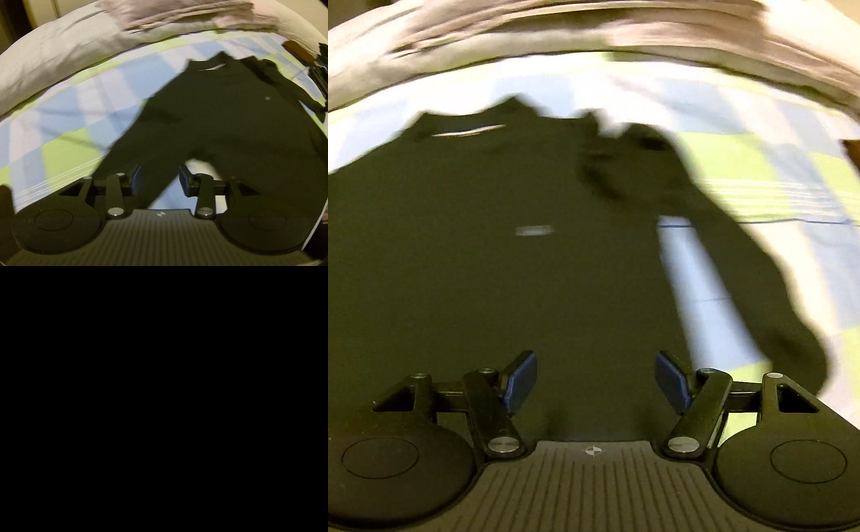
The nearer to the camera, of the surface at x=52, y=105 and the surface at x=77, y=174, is the surface at x=77, y=174.
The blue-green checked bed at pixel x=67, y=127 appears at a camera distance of 12.6 inches.
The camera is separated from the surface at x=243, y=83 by 15.9 inches.
